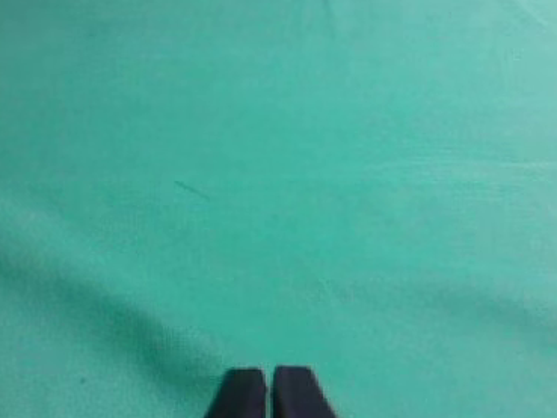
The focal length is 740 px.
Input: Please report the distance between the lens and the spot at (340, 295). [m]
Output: 0.294m
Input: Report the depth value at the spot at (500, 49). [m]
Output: 0.431m
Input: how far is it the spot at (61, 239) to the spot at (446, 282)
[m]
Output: 0.160m
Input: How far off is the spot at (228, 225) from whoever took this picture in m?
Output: 0.320m
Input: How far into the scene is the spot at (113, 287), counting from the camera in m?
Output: 0.289m
